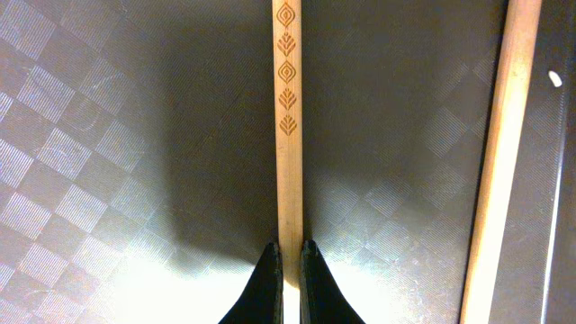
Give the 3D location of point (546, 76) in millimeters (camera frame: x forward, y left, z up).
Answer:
(88, -80, 26)

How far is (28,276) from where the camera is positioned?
0.323 feet

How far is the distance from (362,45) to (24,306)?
0.465ft

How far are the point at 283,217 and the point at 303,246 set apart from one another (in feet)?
0.042

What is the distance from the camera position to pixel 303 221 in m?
0.096

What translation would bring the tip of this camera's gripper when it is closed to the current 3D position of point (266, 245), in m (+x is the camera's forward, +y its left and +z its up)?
(0.000, 0.006, 0.007)

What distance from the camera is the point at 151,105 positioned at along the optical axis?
3.44 inches

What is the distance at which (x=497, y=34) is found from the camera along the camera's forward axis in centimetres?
8.6

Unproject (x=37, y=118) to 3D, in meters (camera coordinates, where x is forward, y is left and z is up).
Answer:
(0.087, 0.075, 0.013)

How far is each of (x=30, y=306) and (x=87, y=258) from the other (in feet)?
0.094

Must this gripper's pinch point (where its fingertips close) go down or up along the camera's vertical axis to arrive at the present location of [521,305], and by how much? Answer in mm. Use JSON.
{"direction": "down", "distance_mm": 19}

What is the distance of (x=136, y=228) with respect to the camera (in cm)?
9.6

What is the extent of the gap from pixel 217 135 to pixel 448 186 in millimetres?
77

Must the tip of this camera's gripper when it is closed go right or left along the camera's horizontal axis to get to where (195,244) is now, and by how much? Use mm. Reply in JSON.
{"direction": "left", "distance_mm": 30}

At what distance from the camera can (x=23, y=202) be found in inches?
3.64

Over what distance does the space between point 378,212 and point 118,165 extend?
0.085m

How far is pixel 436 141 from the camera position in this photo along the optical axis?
9.2 cm

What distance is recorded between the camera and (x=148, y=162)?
9.1 centimetres

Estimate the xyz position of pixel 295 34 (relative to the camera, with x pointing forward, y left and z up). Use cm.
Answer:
(8.0, -0.3, 3.4)

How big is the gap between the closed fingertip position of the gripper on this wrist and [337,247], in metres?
0.019

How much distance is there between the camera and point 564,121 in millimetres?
92
